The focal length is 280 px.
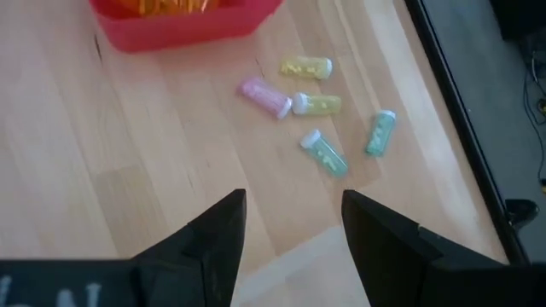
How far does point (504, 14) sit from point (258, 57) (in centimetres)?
283.8

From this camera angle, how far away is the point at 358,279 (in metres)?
0.341

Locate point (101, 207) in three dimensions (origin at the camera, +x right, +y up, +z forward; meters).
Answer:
(-0.157, -0.050, 0.251)

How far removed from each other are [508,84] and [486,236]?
7.366 ft

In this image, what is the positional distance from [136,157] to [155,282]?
10.24 inches

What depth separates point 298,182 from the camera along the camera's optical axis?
0.332 m

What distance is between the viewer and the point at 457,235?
422mm

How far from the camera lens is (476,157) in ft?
1.494

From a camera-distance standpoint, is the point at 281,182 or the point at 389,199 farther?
the point at 389,199

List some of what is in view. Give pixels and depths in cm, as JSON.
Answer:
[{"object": "vials", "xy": [326, 155], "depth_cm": 33.4}]

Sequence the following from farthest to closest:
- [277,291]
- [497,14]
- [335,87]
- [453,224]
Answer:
[497,14], [453,224], [335,87], [277,291]

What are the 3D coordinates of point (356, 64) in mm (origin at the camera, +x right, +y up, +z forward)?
(124, 131, 401)

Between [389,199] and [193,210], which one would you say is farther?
[389,199]

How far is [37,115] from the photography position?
244 millimetres

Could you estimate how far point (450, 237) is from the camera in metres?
0.415

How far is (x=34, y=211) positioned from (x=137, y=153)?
3.71 inches

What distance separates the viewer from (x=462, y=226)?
430mm

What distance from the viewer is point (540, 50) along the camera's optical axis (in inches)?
89.81
